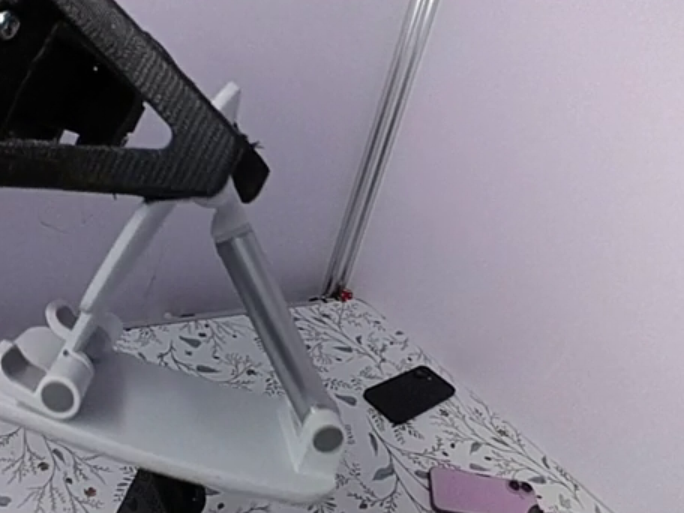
### Say which is more distant from the camera: point (51, 404) or point (314, 297).
A. point (314, 297) B. point (51, 404)
A. point (314, 297)

### Tell me how far into the scene point (143, 194) sits, measured from the camera.
A. 7 cm B. 15 cm C. 11 cm
C. 11 cm

### Tell me the distance between the camera and point (615, 512).
A. 37 cm B. 56 cm
B. 56 cm

### I want to know how far point (312, 393) is from the camera.
A. 8 cm B. 15 cm
B. 15 cm

